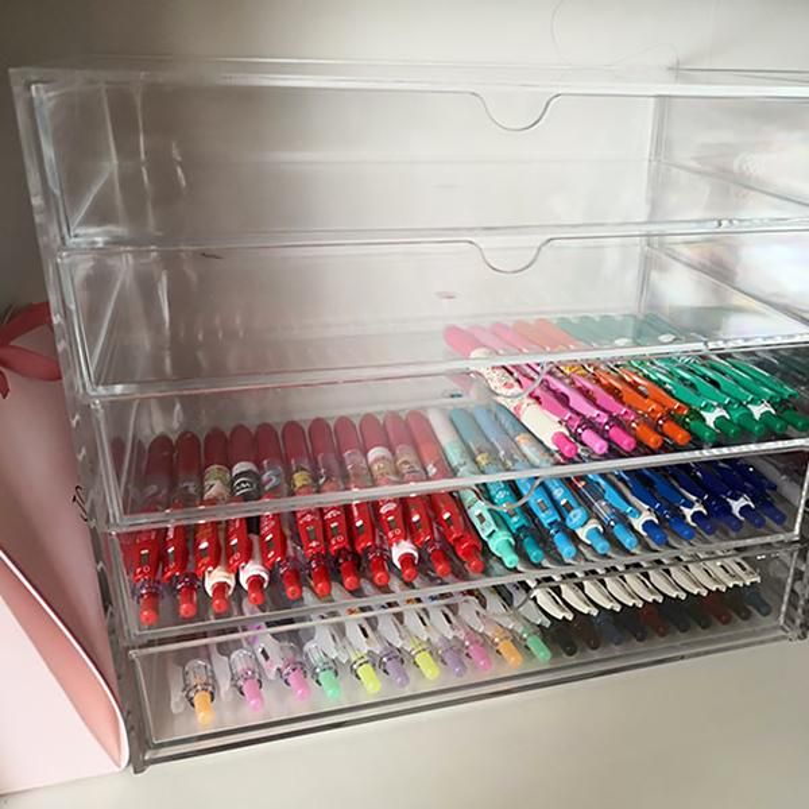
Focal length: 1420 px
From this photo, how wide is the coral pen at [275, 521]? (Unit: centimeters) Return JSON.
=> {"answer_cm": 1.2}
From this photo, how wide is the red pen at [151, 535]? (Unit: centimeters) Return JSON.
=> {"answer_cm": 1.4}
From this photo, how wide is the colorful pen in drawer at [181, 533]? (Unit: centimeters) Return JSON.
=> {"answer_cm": 1.2}
